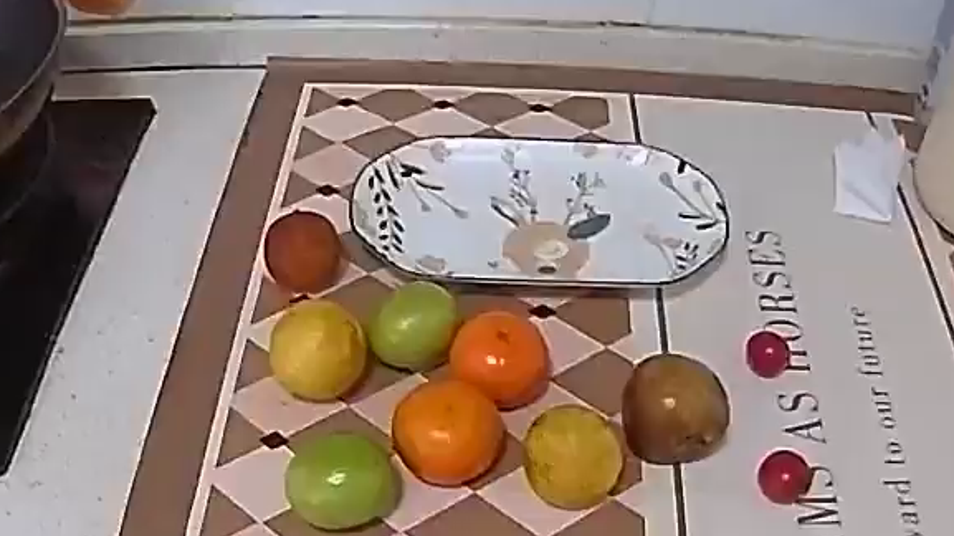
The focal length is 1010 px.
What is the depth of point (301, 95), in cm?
88.3
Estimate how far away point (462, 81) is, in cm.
88.9
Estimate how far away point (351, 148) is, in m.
0.828
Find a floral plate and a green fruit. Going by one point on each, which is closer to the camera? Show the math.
Floral plate: pixel (481, 205), depth ≈ 76.5 cm
Green fruit: pixel (344, 482), depth ≈ 56.4 cm
Comparison: 56.4 < 76.5
Closer: green fruit
